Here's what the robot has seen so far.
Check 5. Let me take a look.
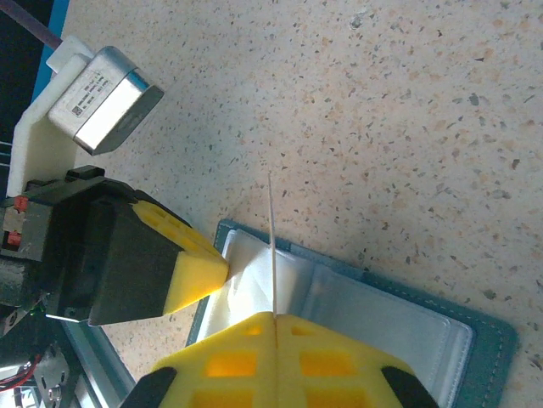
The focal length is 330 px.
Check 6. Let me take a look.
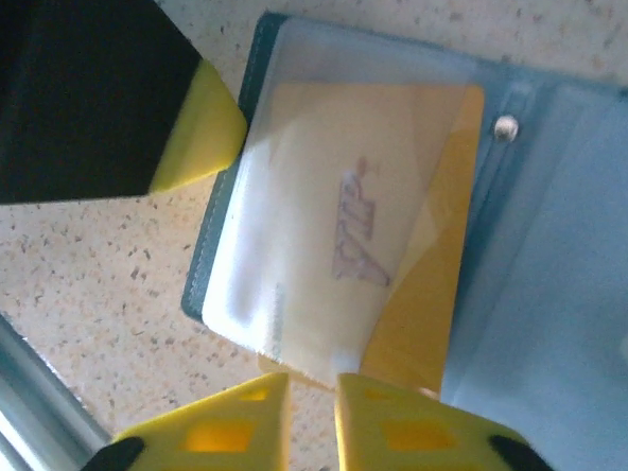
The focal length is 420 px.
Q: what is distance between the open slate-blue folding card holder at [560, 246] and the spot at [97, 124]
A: 11.5 centimeters
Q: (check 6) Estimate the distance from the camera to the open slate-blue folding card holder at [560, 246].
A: 10.7 centimeters
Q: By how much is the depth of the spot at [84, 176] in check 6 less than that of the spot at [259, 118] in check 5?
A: 11.0 centimeters
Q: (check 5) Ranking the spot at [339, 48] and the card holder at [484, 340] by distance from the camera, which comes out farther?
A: the spot at [339, 48]
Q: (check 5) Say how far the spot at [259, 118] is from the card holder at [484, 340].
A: 15.5 centimeters
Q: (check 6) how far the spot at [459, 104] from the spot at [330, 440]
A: 11.1 centimeters
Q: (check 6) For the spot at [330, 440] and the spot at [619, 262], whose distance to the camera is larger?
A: the spot at [330, 440]
